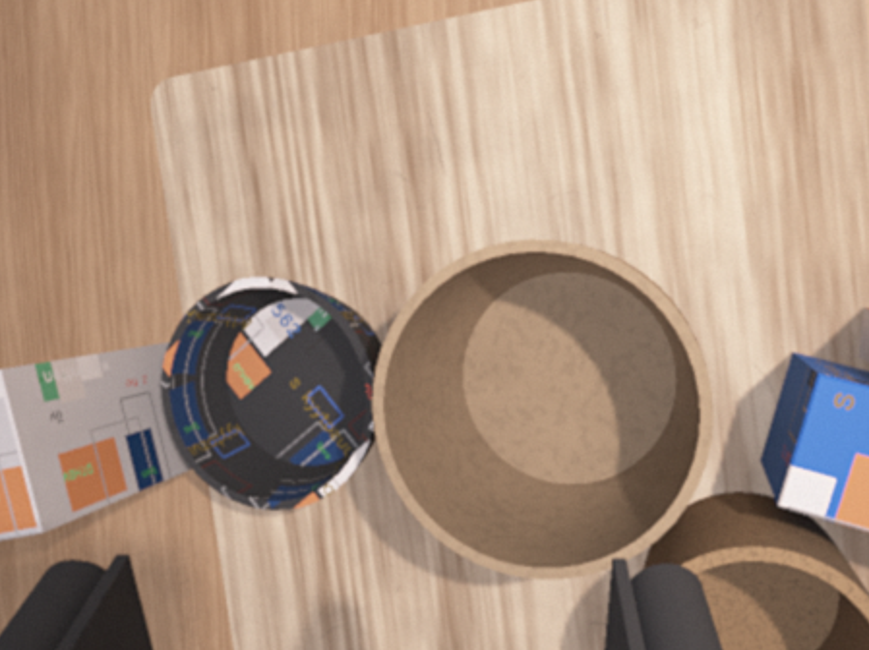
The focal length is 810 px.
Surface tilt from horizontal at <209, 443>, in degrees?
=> 80°
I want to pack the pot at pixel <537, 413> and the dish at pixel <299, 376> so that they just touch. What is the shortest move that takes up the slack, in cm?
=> 1.7 centimeters
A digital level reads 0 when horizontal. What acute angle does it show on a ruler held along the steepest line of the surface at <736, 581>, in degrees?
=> 0°
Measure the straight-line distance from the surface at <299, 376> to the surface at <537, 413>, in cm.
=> 10.9 centimeters
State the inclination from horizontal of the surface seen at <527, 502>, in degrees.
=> 81°
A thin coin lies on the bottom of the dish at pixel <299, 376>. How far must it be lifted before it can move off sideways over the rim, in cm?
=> 3.4 centimeters
